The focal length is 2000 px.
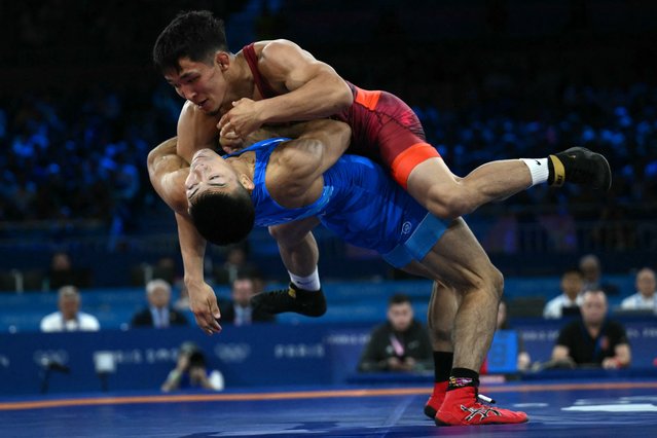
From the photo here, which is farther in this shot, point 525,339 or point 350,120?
point 525,339

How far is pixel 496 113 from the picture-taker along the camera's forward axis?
97.1 ft

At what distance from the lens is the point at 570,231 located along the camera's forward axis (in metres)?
21.5

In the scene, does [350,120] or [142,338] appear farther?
[142,338]

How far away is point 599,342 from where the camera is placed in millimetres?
13336

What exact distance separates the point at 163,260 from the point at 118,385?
17.6 feet

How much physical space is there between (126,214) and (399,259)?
17.1 meters

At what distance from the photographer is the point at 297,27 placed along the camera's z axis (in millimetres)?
32875

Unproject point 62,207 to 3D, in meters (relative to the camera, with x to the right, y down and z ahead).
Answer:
(-3.40, -0.15, 25.55)

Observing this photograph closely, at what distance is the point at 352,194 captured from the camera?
743cm

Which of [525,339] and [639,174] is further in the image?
[639,174]

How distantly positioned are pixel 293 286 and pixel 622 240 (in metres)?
12.5

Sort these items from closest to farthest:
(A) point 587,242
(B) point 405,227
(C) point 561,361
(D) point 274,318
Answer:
(B) point 405,227
(C) point 561,361
(D) point 274,318
(A) point 587,242

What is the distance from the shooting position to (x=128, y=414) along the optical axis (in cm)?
851

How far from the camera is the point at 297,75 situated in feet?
24.0

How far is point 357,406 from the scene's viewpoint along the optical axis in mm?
8953

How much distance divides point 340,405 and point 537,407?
1223mm

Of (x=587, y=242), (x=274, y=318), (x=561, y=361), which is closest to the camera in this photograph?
(x=561, y=361)

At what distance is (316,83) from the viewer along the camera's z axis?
7.19 meters

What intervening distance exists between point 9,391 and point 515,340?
4646 millimetres

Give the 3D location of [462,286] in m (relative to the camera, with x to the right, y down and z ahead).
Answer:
(0.51, 0.26, 7.60)

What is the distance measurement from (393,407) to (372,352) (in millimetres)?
5149

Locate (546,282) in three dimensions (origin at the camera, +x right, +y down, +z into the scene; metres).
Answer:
(2.12, 0.61, 19.42)
